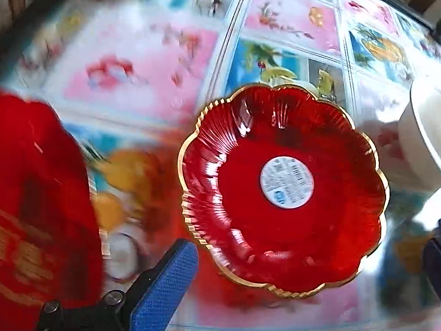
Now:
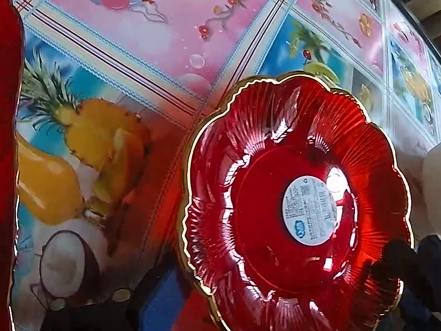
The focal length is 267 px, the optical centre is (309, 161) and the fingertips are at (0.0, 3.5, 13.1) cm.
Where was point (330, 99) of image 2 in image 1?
[277, 96]
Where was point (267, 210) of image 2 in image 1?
[249, 189]
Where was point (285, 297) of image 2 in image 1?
[277, 249]
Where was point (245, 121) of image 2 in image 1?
[212, 134]
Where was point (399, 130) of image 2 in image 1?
[368, 96]
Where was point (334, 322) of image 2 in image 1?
[325, 262]
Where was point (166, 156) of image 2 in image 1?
[173, 171]
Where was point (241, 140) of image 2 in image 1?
[214, 147]
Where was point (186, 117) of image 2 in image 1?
[179, 142]
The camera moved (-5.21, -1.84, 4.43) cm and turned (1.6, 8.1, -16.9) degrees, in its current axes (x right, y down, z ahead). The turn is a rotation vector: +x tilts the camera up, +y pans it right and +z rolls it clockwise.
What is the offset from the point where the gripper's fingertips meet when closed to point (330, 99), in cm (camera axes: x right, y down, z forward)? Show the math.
Match in image 1: (277, 96)
Lens distortion: small
Without the rotation = (277, 96) rotated by (-1.6, -8.1, 16.9) degrees = (258, 90)
Shift in x = 258 - 330 = -72 px
Pixels from centre = 258 - 309 = -51 px
Depth = (focal length × move right - pixels from centre × move ahead) / shift = (267 × (-5.21) - (-51) × 4.43) / (-72) = (-1391.07 - (-225.93)) / (-72) = -1165.14 / (-72) = 16.2 cm
Right of the camera = (x - centre x) × depth / focal length = (330 - 309) × 16.2 / 267 = 1.3 cm
Down from the camera = (y - centre y) × depth / focal length = (99 - 161) × 16.2 / 267 = -3.8 cm
From the fingertips = (right, down, depth) - fingertips = (1.3, -3.8, 16.2) - (0.0, 3.5, 13.1) = (1.3, -7.3, 3.1) cm
Between the fingers? no
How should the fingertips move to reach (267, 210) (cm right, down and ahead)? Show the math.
Match in image 1: (249, 189)
Lens distortion: small
Without the rotation = (249, 189) rotated by (-1.6, -8.1, 16.9) degrees = (201, 173)
Shift in x = 201 - 267 = -66 px
Pixels from centre = 201 - 309 = -108 px
Depth = (focal length × move right - pixels from centre × move ahead) / shift = (267 × (-5.21) - (-108) × 4.43) / (-66) = (-1391.07 - (-478.44)) / (-66) = -912.63 / (-66) = 13.8 cm
Right of the camera = (x - centre x) × depth / focal length = (267 - 309) × 13.8 / 267 = -2.2 cm
Down from the camera = (y - centre y) × depth / focal length = (210 - 161) × 13.8 / 267 = 2.5 cm
From the fingertips = (right, down, depth) - fingertips = (-2.2, 2.5, 13.8) - (0.0, 3.5, 13.1) = (-2.2, -1.0, 0.7) cm
Between the fingers? maybe
